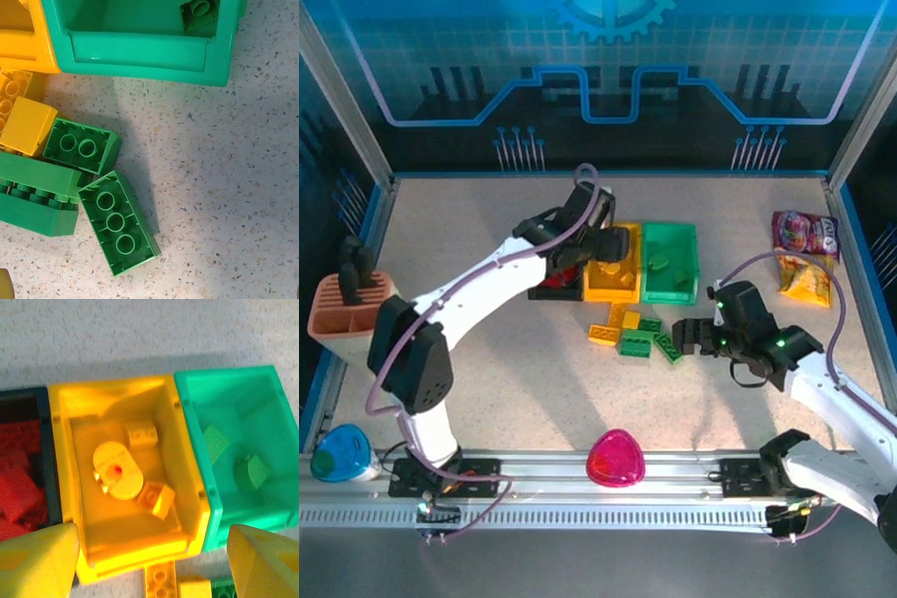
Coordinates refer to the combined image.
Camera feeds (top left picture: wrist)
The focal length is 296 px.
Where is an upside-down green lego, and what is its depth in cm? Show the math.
Location: (117, 222)
Endpoints: (98, 179), (137, 264)
Size in pixels = √((137 - 98)² + (264 - 179)²) = 94 px
Real size ≈ 6.3 cm
Depth = focal length · real size / size in pixels = 296 · 6.3 / 94 = 19.8 cm
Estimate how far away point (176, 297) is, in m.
0.200
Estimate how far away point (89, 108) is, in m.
0.239
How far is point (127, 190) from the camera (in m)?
0.203
